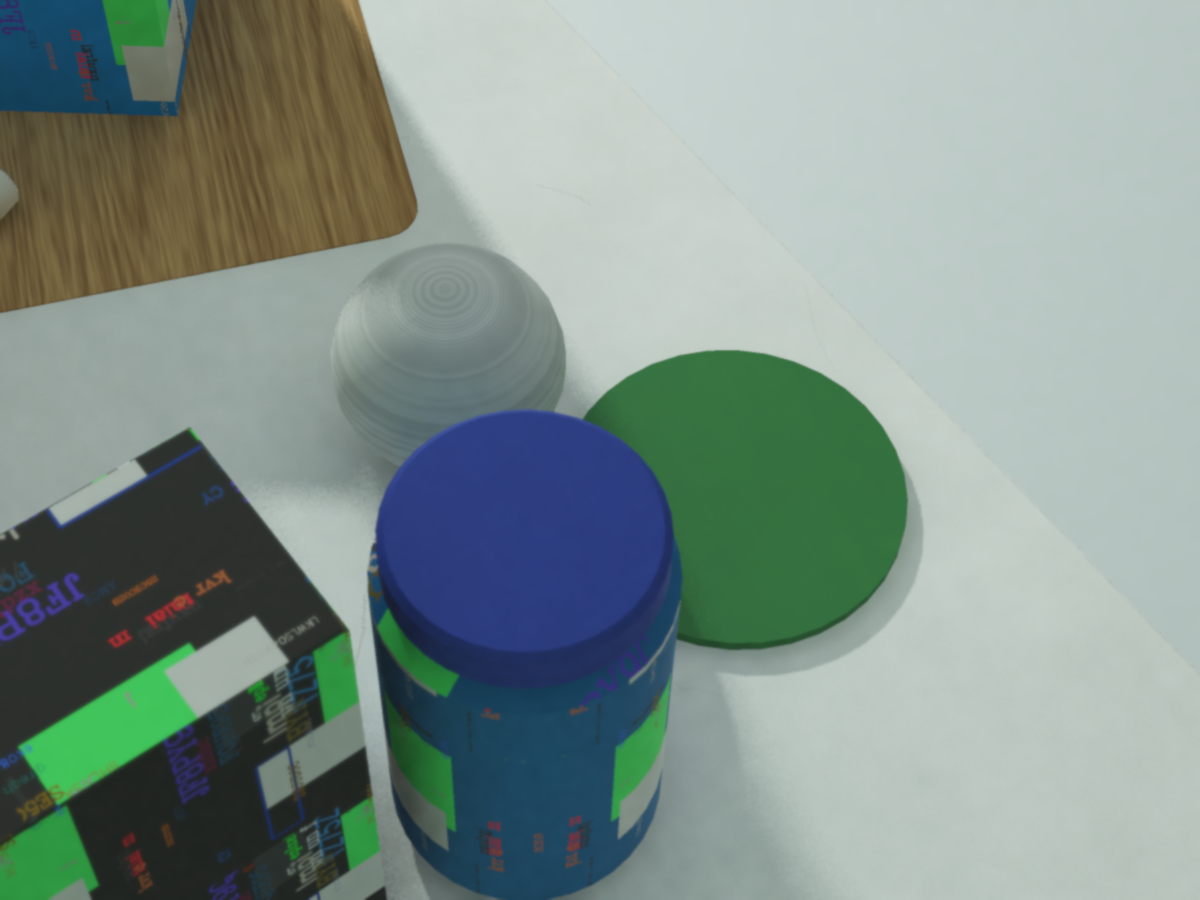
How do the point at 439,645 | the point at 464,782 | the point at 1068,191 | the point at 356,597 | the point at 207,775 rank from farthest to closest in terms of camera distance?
the point at 1068,191 → the point at 356,597 → the point at 464,782 → the point at 439,645 → the point at 207,775

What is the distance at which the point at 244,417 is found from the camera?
0.676 meters

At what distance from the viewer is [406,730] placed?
21.06 inches

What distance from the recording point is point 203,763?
1.469ft

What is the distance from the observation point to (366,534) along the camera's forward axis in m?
0.655

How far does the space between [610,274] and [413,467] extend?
21.1cm

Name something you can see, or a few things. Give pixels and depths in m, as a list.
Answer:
- ball [443, 346]: 0.615 m
- coaster [763, 492]: 0.661 m

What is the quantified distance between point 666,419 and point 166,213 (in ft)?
0.572

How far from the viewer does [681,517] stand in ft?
2.151

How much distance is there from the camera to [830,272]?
176.9 centimetres

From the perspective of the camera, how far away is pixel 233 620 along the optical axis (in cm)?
44.7

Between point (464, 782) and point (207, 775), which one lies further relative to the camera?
point (464, 782)

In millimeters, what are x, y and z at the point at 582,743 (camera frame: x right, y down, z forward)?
(-4, 67, 518)

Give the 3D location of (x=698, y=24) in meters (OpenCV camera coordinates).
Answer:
(0.083, -0.356, 1.912)

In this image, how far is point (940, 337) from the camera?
1.737 metres

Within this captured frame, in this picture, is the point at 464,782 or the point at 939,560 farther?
the point at 939,560

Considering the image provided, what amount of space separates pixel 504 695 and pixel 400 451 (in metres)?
0.146

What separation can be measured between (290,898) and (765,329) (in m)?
0.256
